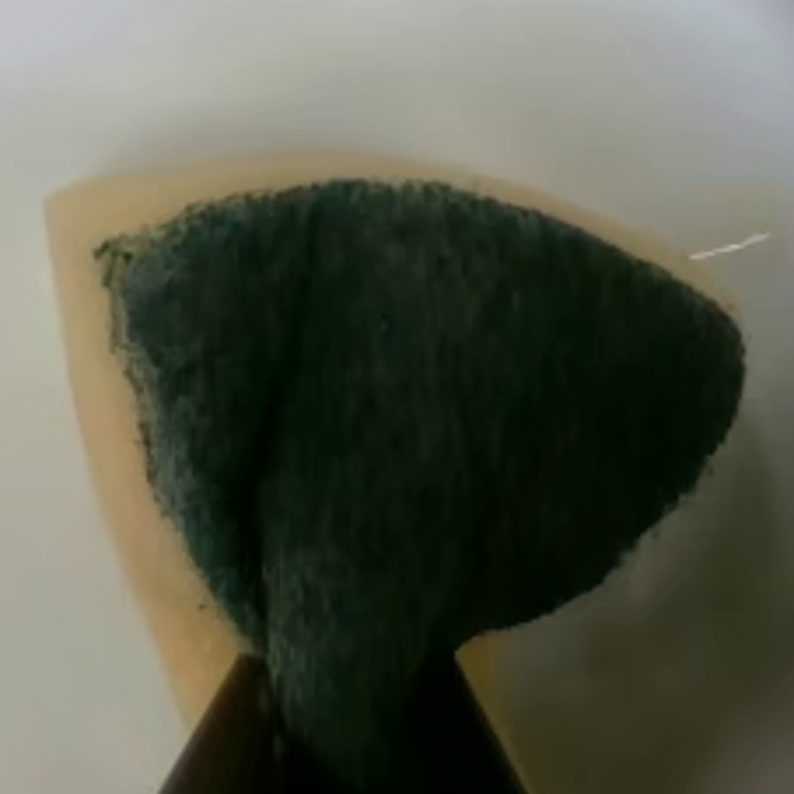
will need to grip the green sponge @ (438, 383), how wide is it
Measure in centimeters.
about 5 cm

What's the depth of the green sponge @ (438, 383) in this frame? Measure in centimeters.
about 10 cm

